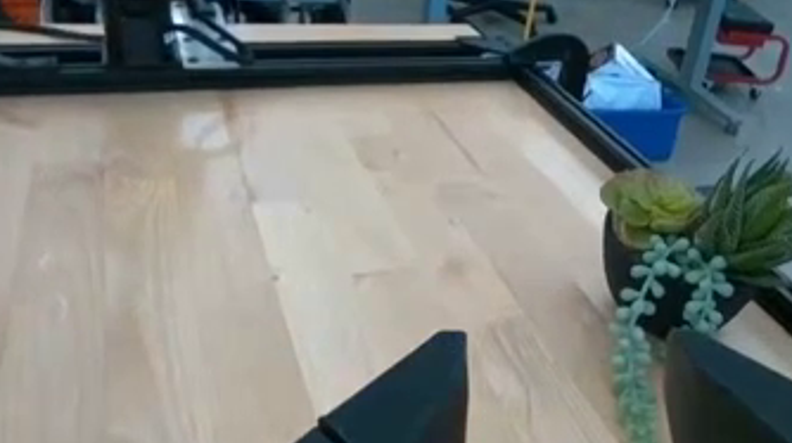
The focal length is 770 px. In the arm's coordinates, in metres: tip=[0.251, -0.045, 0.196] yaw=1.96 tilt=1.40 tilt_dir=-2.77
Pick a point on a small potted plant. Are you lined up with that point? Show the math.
Small potted plant: at (700, 249)
Spot straight below the gripper: below the picture
Gap right in the picture ~ 0.120 m
Gap up in the picture ~ 0.273 m
Picture right, in the arm's axes = (cos(yaw), sin(yaw)) = (cos(1.96), sin(1.96)) = (-0.379, 0.925)
Picture up, in the arm's axes = (-sin(yaw), cos(yaw)) = (-0.925, -0.379)
Move = gap right * picture right + gap up * picture up = 0.120 * (-0.379, 0.925) + 0.273 * (-0.925, -0.379) = (-0.298, 0.008) m
Target = tip + move = (0.251, -0.045) + (-0.298, 0.008) = (-0.047, -0.037) m
Distance to move = sqrt((-0.298)**2 + 0.008**2) = 0.298 m
Lined up (within 0.02 m)? 0.298 >= 0.02, so no
